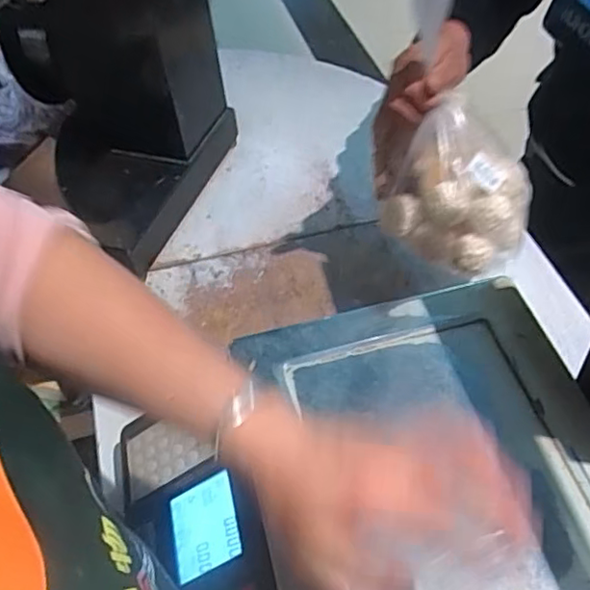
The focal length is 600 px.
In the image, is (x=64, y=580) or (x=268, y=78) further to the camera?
(x=268, y=78)

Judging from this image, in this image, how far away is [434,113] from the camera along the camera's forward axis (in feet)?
2.072

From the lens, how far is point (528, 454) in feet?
1.494

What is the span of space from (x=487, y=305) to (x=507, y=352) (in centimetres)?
5.7

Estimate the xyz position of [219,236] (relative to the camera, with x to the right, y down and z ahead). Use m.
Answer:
(-0.105, -0.081, 0.900)

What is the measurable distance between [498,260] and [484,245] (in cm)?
5.0

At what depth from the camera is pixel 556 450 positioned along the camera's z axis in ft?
1.488

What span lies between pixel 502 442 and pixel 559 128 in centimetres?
53.1

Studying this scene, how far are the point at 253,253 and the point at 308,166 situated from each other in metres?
0.216

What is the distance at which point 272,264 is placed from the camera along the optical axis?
33.44 inches

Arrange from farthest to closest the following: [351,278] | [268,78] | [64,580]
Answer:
[268,78]
[351,278]
[64,580]

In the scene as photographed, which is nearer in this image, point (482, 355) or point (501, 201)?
point (482, 355)

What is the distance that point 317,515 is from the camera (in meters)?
0.311

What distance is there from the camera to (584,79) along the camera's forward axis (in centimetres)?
74.8

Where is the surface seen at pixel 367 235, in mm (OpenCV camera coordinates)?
(107, -83, 879)

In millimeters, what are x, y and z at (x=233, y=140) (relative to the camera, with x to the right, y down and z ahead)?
(-97, -249, 1045)

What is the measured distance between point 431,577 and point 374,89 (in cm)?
87.7

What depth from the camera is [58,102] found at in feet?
3.316

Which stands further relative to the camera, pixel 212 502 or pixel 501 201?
pixel 501 201

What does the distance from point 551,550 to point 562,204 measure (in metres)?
0.584

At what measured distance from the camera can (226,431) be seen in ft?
1.138

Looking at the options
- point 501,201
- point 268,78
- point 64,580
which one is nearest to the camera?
point 64,580

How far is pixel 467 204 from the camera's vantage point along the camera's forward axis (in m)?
0.632
